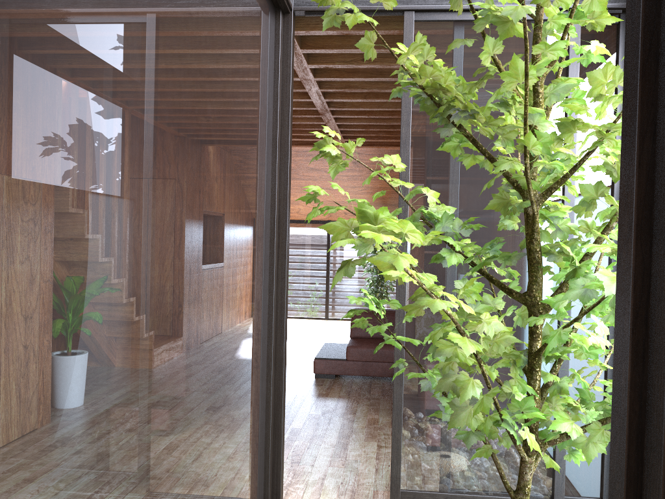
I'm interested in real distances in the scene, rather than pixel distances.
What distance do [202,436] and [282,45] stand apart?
174cm

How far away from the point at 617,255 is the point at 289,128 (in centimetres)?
217

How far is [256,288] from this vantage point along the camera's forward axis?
236cm

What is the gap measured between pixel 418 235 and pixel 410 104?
170cm

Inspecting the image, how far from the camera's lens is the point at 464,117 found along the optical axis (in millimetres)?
1607

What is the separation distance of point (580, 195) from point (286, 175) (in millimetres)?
1326

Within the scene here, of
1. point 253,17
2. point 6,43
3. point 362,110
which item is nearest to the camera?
point 6,43

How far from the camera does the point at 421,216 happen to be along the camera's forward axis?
1.86 metres

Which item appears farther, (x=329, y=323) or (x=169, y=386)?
(x=329, y=323)

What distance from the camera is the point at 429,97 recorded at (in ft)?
5.45

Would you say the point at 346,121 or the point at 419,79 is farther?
the point at 346,121

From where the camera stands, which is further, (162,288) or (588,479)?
(588,479)

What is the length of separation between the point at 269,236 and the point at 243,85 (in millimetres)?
737

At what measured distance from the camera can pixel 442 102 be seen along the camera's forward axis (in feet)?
5.41

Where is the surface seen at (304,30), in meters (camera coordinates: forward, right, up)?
(2.91, -0.19, 1.12)

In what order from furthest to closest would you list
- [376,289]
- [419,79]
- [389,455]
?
[376,289]
[389,455]
[419,79]

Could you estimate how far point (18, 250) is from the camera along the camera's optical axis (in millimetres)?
857

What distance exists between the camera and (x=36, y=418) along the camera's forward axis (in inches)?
35.9

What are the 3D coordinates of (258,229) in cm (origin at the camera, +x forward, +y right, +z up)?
(238, -34, 10)

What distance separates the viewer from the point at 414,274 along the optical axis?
1.22 m

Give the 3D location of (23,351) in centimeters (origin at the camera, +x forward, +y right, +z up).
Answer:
(88, -48, -15)

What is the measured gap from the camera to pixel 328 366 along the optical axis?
515 cm

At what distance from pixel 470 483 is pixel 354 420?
146 cm
